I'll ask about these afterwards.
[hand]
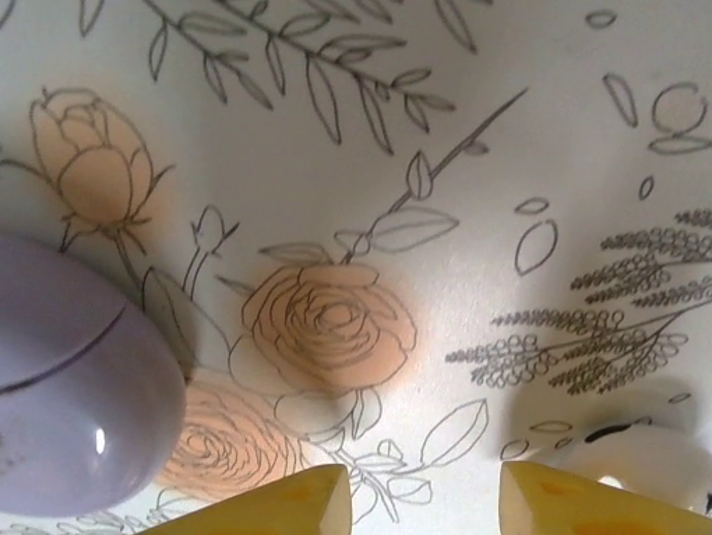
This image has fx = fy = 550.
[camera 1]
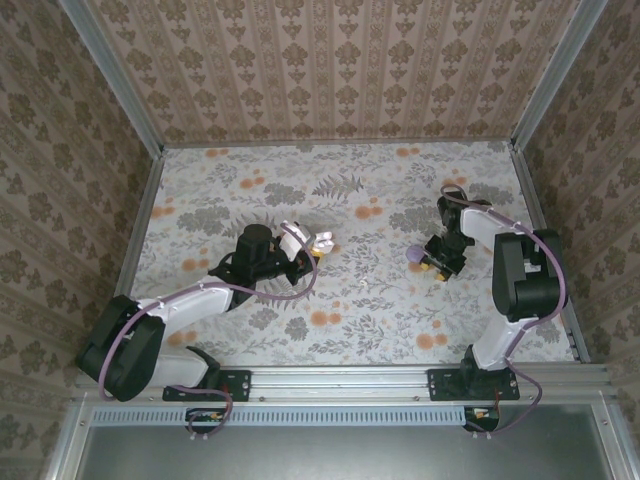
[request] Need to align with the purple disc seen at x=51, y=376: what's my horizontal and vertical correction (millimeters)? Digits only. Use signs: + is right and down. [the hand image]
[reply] [-46, -33]
